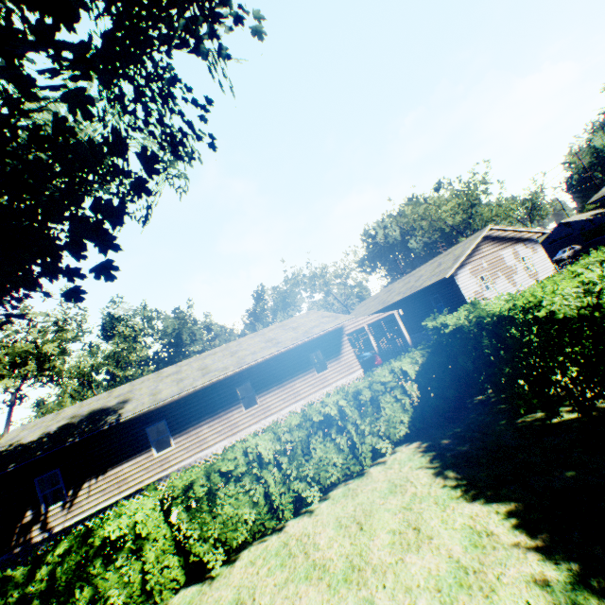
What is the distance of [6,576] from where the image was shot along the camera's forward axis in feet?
19.7

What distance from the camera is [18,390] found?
27.8 meters

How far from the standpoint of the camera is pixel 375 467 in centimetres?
861

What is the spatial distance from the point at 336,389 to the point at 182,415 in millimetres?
11202

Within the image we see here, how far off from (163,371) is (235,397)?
6.94 meters

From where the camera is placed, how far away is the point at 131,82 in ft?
19.8

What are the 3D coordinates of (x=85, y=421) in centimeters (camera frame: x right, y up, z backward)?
(-1154, -631, -1609)

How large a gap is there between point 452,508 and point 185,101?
10064 millimetres

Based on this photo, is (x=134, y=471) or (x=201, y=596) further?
(x=134, y=471)

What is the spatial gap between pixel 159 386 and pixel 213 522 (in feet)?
42.0

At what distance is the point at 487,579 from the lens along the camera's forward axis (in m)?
4.12

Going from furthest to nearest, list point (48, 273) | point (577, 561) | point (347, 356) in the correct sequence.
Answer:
point (347, 356) > point (48, 273) > point (577, 561)

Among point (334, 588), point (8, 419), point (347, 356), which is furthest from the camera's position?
point (8, 419)

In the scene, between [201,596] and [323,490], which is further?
[323,490]

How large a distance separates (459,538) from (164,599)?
6746 millimetres

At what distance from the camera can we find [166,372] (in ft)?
67.6

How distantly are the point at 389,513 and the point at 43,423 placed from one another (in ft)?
68.4

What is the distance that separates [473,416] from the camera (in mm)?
9031

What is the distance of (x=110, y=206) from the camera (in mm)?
8125

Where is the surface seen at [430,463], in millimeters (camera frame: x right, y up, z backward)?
(3194, -4019, -7543)

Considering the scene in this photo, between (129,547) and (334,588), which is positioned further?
(129,547)

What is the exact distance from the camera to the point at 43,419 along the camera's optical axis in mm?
18750

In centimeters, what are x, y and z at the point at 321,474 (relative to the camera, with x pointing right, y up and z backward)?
(52, -457, -805)
